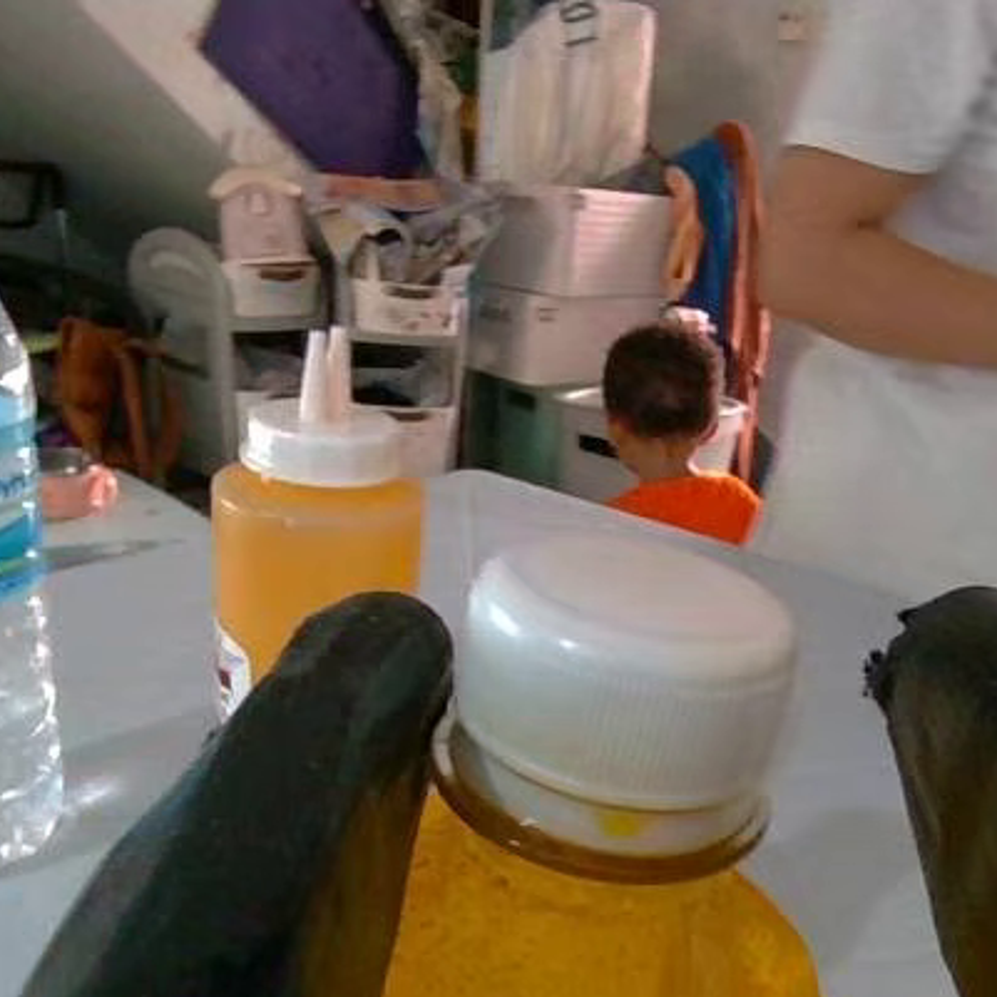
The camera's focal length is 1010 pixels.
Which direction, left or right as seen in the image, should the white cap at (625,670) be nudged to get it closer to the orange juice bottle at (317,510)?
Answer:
left
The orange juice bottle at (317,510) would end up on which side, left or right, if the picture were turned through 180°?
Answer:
right
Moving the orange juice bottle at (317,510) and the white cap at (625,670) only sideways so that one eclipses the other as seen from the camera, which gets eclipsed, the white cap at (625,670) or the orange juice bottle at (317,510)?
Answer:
the orange juice bottle
